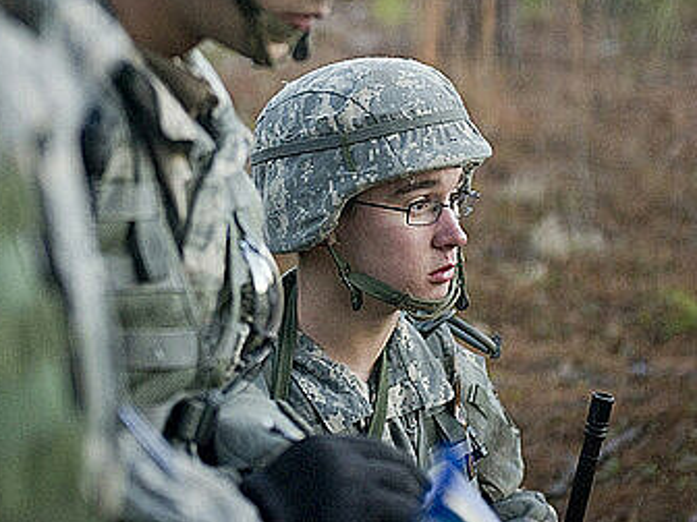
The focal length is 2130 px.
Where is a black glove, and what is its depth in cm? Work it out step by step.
Position in the image: (335, 498)
Edges: (260, 512), (422, 481)
Span in the image = sqrt((422 - 260)^2 + (512 - 481)^2) = 165 px
Real span: about 12.7 cm
Depth = focal length * real span / span in the image = 2130 * 12.7 / 165 = 163.9 cm
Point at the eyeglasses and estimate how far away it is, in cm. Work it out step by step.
Position in the image: (430, 208)
Edges: (355, 204), (474, 204)
Span in the image = 474 - 355 = 119 px
Real span: about 13.8 cm
Depth = focal length * real span / span in the image = 2130 * 13.8 / 119 = 247.0 cm
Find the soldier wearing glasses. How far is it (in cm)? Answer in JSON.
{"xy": [382, 274], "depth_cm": 242.6}
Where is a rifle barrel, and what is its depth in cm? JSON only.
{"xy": [586, 469], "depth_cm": 228.2}
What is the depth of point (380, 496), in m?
1.65
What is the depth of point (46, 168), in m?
1.38
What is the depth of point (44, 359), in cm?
132.6
